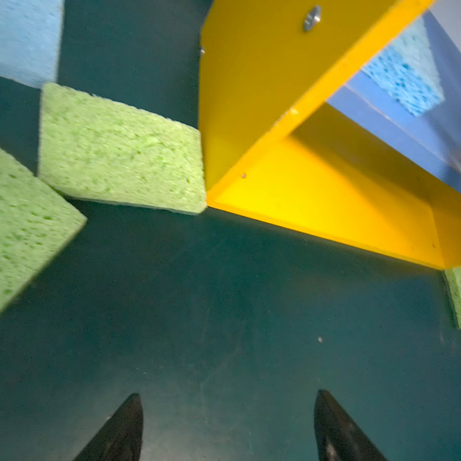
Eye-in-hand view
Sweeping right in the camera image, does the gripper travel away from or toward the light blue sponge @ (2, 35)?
away from
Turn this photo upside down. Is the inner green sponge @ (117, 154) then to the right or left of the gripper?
right
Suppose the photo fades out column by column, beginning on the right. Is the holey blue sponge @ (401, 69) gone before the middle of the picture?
yes
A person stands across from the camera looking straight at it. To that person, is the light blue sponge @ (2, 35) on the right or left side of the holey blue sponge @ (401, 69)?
right
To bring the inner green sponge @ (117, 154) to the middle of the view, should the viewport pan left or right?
left
